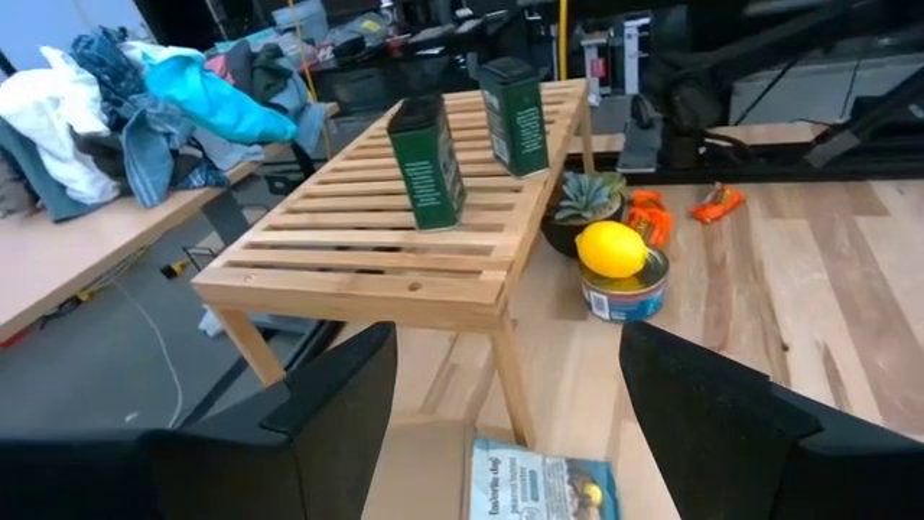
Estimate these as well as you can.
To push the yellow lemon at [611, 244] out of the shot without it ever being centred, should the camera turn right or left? Left
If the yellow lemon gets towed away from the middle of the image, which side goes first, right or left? Right
